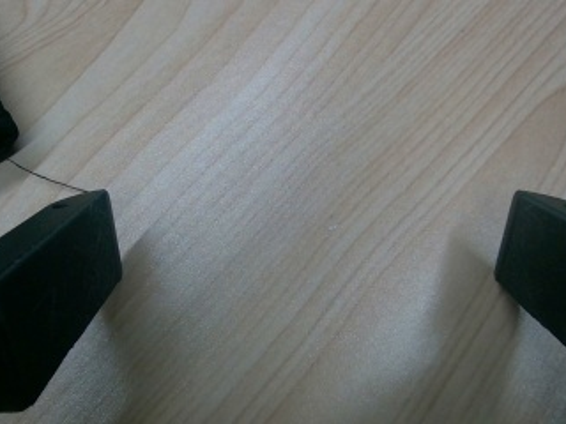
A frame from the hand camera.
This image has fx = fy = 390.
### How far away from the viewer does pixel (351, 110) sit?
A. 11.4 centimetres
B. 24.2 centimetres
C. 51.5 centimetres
A

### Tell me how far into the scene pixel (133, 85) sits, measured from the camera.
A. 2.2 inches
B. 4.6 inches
B

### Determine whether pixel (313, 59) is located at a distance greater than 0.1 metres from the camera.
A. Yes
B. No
A

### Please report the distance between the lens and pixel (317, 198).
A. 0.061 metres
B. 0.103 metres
B

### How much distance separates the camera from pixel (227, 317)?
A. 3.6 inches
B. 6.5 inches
A

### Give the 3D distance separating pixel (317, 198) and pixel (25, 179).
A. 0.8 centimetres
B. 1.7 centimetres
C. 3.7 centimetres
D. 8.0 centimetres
D

